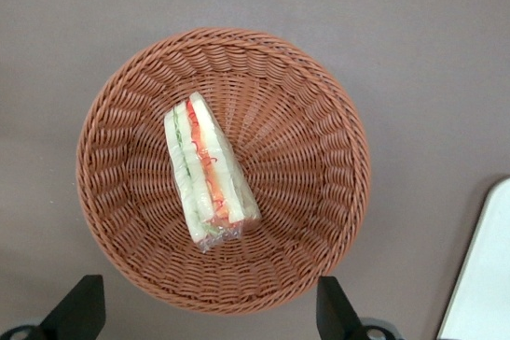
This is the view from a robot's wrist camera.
1. Going by the picture, should the tray near column 498, row 291 be shifted left or right to make it less off-centre?
Left.
2. Would the horizontal pixel coordinate of the centre be smaller than that of the tray near column 498, row 291?
Yes.
